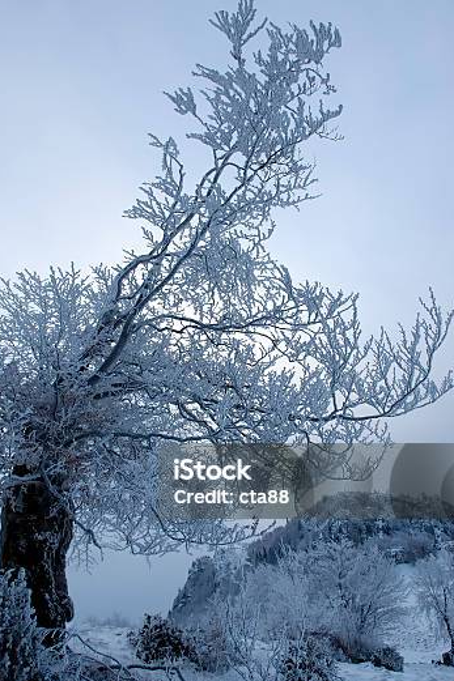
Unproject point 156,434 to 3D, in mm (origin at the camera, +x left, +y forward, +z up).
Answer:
(932, 8219, -1242)

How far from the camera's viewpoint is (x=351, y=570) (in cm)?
2054

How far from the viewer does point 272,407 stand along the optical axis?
8.04m

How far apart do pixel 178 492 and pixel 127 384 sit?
2.71 meters

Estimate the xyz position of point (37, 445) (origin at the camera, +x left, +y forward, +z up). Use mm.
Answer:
(2390, 7839, -1319)

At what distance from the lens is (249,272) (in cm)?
924

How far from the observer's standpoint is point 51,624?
8571 mm

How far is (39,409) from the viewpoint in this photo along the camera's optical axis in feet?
27.0

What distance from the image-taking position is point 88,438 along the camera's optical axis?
8.75 meters

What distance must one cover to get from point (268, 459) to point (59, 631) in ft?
12.3

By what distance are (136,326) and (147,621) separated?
816 cm

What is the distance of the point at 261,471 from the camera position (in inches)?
376

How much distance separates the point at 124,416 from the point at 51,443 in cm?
135

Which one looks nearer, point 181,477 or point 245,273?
point 245,273

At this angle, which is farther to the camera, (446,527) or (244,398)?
(446,527)

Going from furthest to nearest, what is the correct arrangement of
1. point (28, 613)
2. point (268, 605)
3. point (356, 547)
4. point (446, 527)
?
point (446, 527) > point (356, 547) > point (268, 605) > point (28, 613)

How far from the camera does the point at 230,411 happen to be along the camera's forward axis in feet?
28.7

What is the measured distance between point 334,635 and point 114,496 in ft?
36.0

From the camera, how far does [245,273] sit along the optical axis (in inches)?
367

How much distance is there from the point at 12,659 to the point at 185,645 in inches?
289

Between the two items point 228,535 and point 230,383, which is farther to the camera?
point 230,383

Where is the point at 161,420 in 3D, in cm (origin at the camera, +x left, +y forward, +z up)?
(103, 982, -126)

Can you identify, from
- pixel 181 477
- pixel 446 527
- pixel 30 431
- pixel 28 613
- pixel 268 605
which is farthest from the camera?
pixel 446 527
